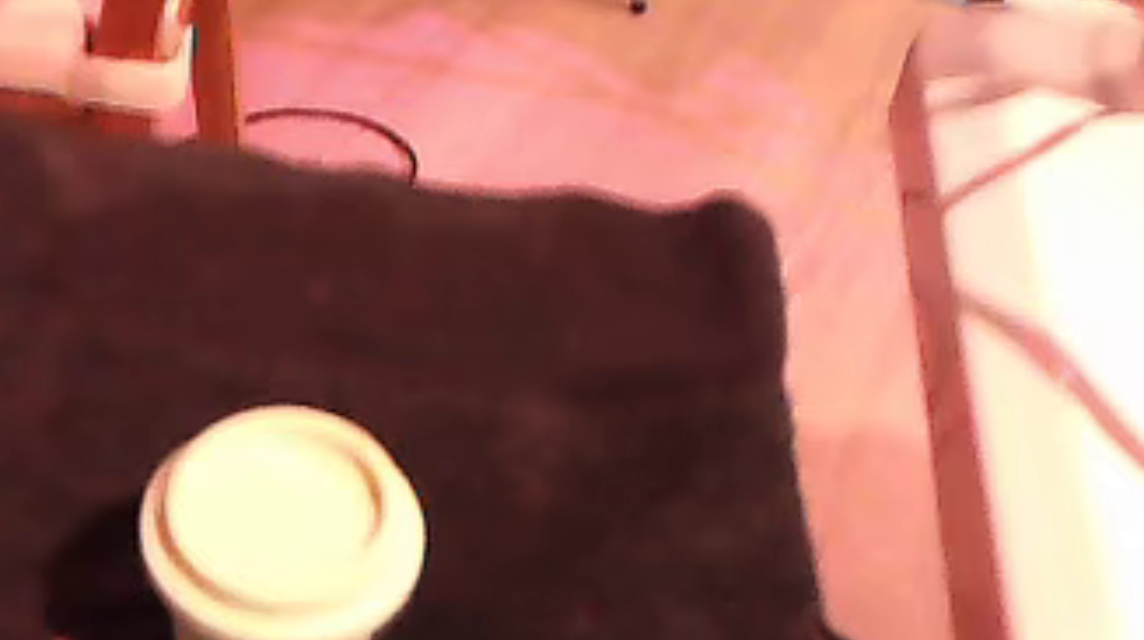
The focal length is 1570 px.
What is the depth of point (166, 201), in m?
0.300
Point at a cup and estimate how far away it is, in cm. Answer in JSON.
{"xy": [278, 515], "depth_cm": 19.9}
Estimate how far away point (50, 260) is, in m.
0.283
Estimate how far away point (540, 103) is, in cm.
163.5
